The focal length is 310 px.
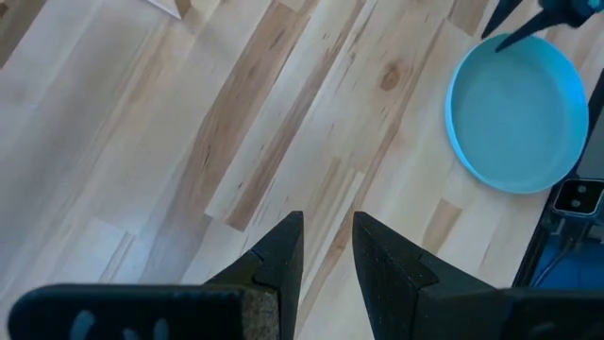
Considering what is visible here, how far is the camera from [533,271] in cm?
37.0

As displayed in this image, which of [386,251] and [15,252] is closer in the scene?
[386,251]

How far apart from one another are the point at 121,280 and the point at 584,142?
21.19 inches

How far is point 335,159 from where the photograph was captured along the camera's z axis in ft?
1.086

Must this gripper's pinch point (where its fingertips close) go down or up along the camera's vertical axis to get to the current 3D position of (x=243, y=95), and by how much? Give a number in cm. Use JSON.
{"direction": "up", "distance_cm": 9.8}

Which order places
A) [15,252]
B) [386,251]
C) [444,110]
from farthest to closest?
[444,110], [15,252], [386,251]

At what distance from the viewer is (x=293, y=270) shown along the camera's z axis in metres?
0.075

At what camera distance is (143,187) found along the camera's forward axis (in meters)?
0.295

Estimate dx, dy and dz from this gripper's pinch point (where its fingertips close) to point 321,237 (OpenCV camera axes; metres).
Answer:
(0.008, 0.050, 0.217)

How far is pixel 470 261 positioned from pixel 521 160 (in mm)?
139

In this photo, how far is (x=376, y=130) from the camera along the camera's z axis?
34.0 centimetres

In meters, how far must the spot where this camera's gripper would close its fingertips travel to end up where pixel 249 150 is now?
0.219

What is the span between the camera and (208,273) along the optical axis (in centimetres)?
30.5

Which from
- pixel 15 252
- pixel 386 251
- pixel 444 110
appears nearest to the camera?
pixel 386 251

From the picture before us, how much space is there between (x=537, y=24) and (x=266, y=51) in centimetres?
25.8

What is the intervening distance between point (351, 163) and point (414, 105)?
0.335 feet

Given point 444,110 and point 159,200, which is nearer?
point 159,200

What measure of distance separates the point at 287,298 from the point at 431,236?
1.064ft

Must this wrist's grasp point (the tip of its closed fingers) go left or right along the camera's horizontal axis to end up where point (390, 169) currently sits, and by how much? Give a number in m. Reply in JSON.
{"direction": "right", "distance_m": 0.087}

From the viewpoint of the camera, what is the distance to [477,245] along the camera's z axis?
0.361 meters

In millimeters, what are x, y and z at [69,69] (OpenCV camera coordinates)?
(-221, -97, 284)

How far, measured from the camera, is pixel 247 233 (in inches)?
12.32

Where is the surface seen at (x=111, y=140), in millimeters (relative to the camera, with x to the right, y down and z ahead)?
(-184, -31, 290)

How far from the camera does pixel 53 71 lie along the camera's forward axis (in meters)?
0.282

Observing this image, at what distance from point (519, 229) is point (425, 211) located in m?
0.131

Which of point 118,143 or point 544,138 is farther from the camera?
point 544,138

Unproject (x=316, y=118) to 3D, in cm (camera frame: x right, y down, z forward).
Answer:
(1.4, -5.8, 32.8)
